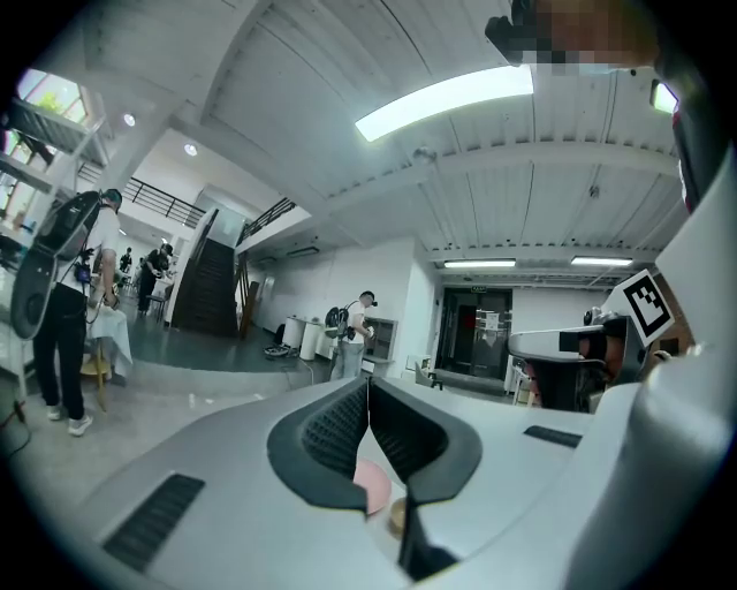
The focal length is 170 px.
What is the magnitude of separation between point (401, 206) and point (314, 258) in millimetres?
3199

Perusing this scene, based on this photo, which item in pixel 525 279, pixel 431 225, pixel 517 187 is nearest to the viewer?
pixel 517 187

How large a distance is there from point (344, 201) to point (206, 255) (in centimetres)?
578.4

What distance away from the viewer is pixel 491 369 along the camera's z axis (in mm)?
4284

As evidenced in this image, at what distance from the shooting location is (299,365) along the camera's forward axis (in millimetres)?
2869

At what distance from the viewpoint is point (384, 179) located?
80.79 inches

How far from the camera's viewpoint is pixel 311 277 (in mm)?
4815

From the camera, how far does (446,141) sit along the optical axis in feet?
4.574

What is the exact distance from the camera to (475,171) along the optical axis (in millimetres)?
1647

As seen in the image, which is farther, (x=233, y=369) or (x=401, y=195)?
(x=401, y=195)

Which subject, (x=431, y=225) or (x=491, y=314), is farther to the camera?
(x=491, y=314)

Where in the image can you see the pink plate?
(372, 485)

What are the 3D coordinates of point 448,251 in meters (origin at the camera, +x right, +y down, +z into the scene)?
(1.818, -0.950, 3.667)

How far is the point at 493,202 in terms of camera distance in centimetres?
201.6

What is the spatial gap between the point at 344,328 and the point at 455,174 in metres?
2.482

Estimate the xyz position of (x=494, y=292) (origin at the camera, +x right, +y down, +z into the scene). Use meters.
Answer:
(3.992, -0.056, 4.795)

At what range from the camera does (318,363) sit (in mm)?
3341

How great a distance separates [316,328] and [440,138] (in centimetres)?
367.2
